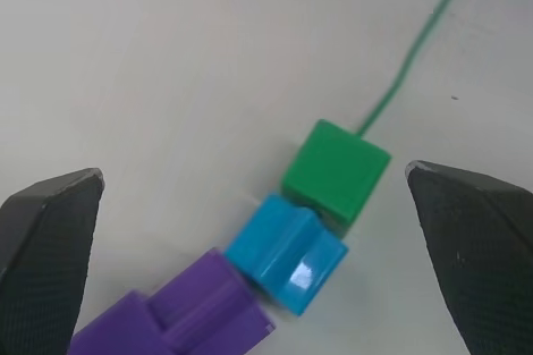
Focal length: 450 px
What distance is the green block at (335,171) from the camera at?
[A] 15.6cm
[B] 1.5cm
[C] 3.3cm
[D] 7.2cm

[A] 15.6cm

Width across the blue block at (285,248), please.
[A] 3.2cm
[B] 0.7cm
[C] 0.3cm
[D] 1.5cm

[A] 3.2cm

width check, the green block at (335,171) vs 1.2cm: is it wider
[A] Yes
[B] No

[A] Yes

What depth does the camera see the purple block at (211,319) at?
[A] 7.0cm
[B] 14.6cm

[B] 14.6cm

